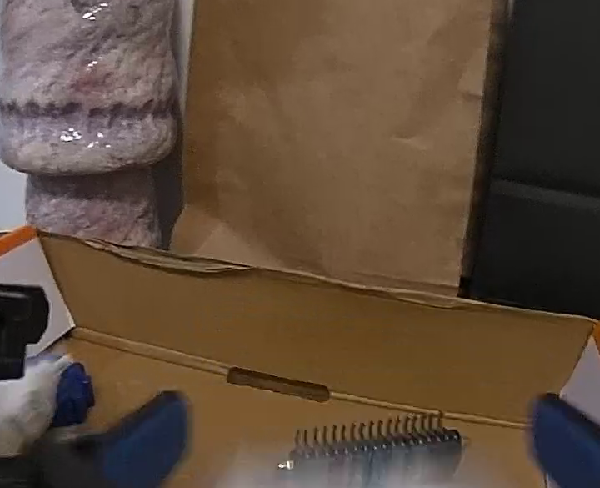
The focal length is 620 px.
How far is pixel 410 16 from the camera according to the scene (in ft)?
1.098

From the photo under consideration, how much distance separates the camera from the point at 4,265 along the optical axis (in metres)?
0.323

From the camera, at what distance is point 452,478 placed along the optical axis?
266 millimetres

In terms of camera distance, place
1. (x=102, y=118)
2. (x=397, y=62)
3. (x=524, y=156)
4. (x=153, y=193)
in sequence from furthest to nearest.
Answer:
1. (x=153, y=193)
2. (x=102, y=118)
3. (x=397, y=62)
4. (x=524, y=156)

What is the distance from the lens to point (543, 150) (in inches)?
11.26

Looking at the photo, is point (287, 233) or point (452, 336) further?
point (287, 233)

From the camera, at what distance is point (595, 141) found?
0.276 metres

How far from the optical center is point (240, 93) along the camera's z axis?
39.2 cm

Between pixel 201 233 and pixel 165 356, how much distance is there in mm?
104

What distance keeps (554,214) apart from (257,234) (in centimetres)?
19.1

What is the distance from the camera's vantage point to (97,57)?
360 millimetres

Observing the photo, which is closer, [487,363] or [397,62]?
[487,363]

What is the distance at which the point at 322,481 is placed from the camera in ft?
0.848

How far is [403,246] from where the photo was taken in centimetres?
35.9

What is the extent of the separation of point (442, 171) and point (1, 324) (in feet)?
0.889

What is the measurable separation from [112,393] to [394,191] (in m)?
0.195

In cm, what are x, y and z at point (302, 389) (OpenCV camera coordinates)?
(0.1, 7.9, 33.3)

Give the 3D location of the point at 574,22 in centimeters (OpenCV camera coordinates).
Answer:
(13.1, -10.8, 26.5)

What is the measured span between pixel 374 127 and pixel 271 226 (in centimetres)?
9.4

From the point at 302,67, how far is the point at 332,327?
0.522ft

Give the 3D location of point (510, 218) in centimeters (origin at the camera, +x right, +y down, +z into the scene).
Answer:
(10.6, -1.3, 29.9)

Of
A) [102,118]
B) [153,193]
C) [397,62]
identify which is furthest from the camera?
[153,193]

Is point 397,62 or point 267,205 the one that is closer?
point 397,62
